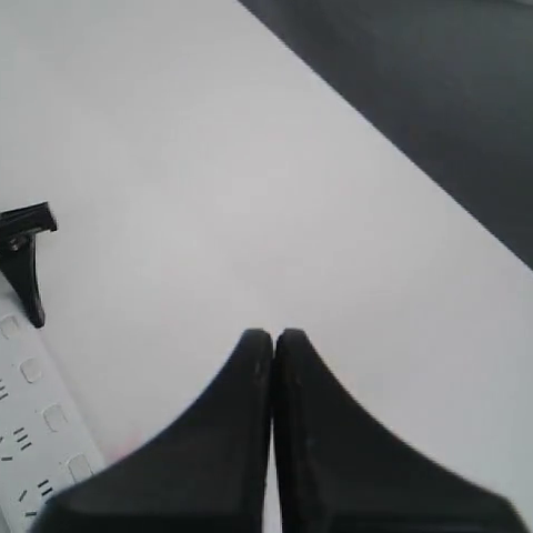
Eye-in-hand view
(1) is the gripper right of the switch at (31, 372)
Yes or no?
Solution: Yes
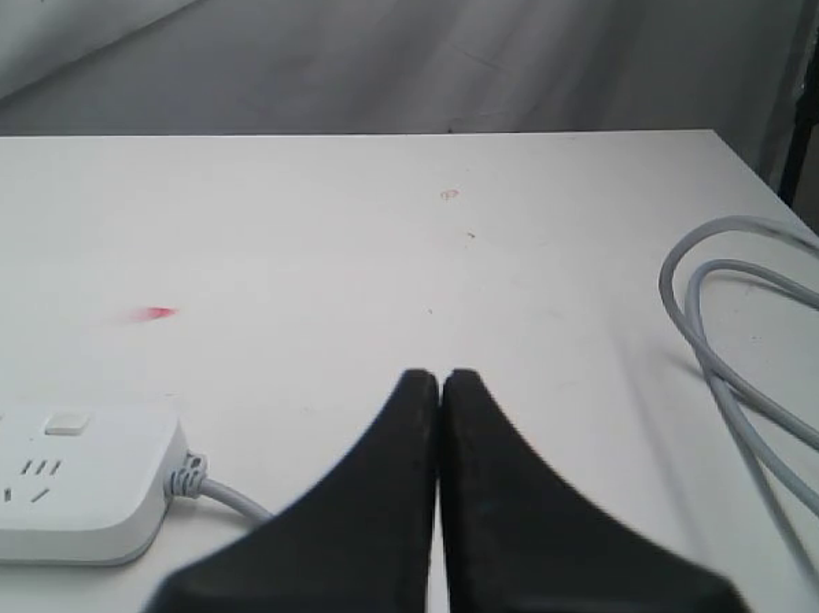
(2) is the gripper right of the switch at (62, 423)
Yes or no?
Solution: Yes
